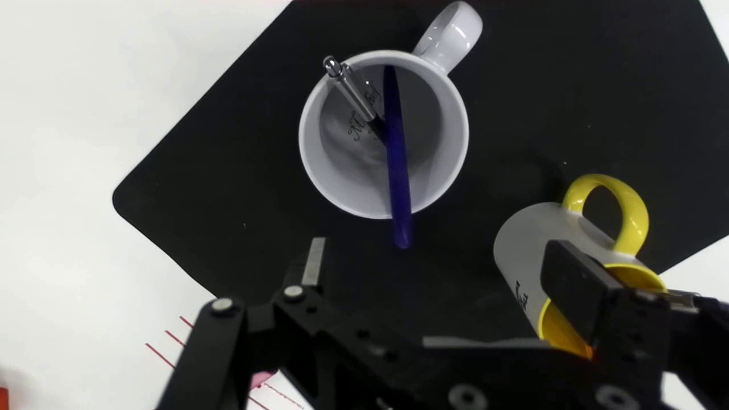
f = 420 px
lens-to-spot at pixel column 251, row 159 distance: 325mm.
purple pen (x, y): column 398, row 165
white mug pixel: column 529, row 245
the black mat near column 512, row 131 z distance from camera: 312mm.
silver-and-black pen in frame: Yes.
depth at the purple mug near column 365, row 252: Not visible.
